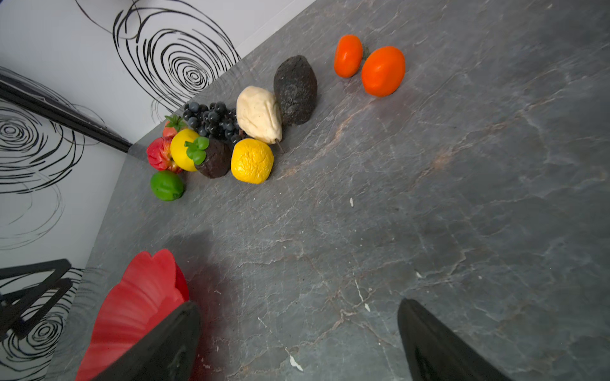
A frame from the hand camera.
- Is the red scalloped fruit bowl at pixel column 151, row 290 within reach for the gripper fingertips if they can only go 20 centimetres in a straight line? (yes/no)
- No
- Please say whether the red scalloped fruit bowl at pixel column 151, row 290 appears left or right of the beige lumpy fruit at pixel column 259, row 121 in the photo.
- Left
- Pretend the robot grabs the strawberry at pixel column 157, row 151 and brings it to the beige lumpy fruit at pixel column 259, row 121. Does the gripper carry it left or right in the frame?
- Right
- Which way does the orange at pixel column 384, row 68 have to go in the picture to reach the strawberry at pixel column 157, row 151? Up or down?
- Down
